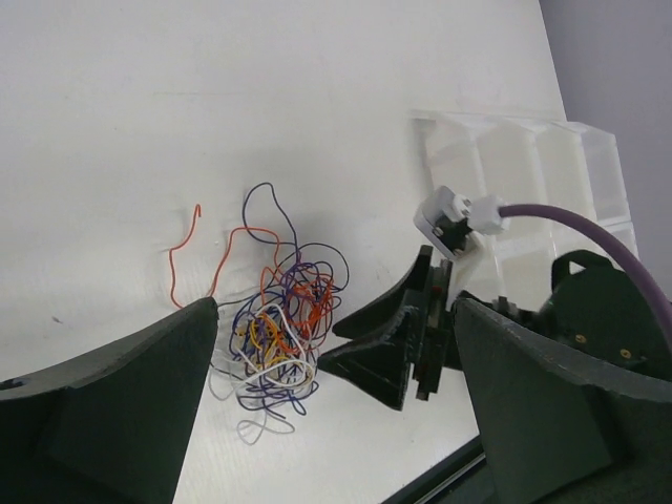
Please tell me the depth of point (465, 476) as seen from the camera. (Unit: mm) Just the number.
500
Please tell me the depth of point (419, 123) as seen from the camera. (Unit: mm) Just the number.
529
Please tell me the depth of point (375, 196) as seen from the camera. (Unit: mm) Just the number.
475
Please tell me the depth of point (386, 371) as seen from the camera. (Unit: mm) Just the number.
313
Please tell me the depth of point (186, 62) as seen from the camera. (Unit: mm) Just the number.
374
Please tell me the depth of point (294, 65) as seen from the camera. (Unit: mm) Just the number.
436
